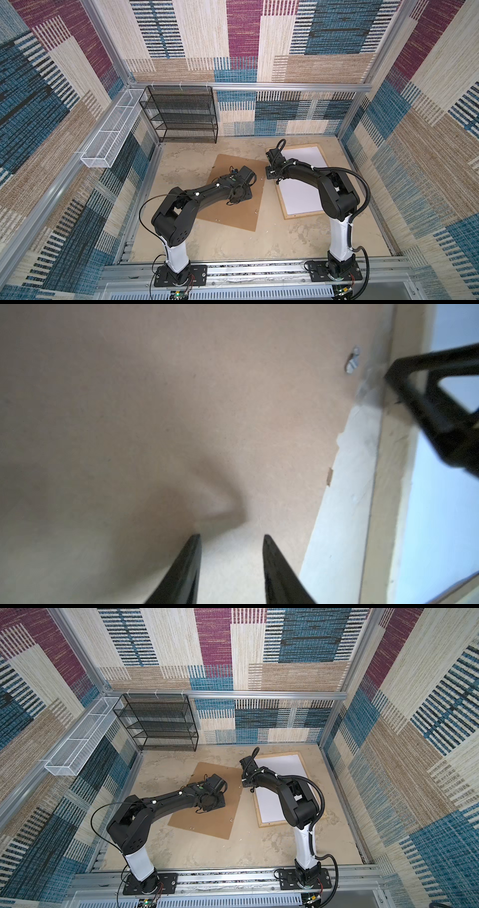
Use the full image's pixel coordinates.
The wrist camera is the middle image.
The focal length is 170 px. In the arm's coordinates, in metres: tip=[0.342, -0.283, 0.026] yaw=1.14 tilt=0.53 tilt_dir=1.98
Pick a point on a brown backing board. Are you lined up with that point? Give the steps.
Brown backing board: pixel (155, 408)
Going straight down, the gripper lands at: (221, 533)
Offset right in the image: about -0.036 m
Offset up in the image: about 0.071 m
Image right, in the arm's axes = (cos(yaw), sin(yaw)) = (cos(1.14), sin(1.14)) = (0.418, 0.909)
Image up, in the arm's axes = (-sin(yaw), cos(yaw)) = (-0.909, 0.418)
Move = offset right * image right + offset up * image up = -0.036 * (0.418, 0.909) + 0.071 * (-0.909, 0.418) = (-0.080, -0.003) m
Target = tip + move = (0.342, -0.283) + (-0.080, -0.003) = (0.262, -0.286) m
Distance to move = sqrt((-0.080)^2 + (-0.003)^2) = 0.080 m
Lined up (within 0.02 m)? 0.080 >= 0.02, so no
